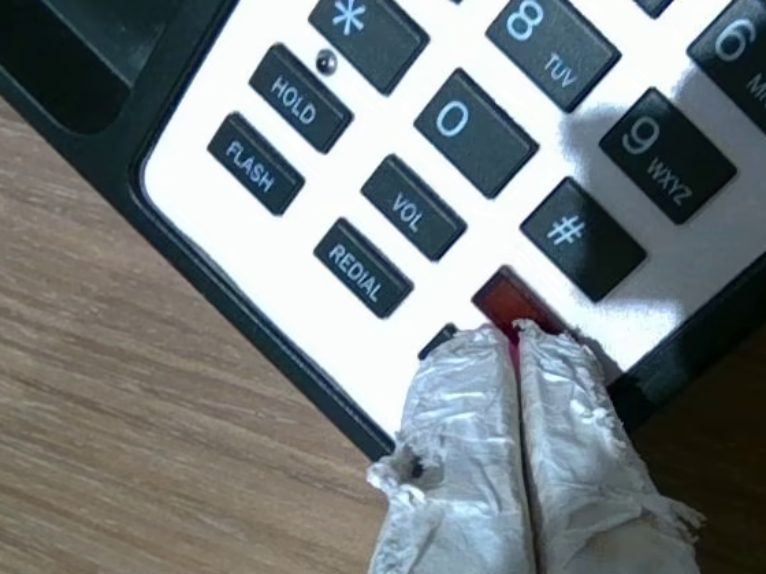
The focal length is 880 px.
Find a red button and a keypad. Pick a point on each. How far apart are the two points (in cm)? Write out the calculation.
Red button: at (506, 299), depth ~ 11.9 cm
Keypad: at (556, 47), depth ~ 10.6 cm
Offset in the image plane ~ 2.9 cm
Depth offset = 11.9 - 10.6 = 1.3 cm
Distance = sqrt(offset in the image plane**2 + depth offset**2) = sqrt(2.9**2 + 1.3**2) = 3.2 cm
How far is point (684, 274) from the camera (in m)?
0.111
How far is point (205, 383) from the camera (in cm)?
17.2
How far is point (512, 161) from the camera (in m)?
0.112
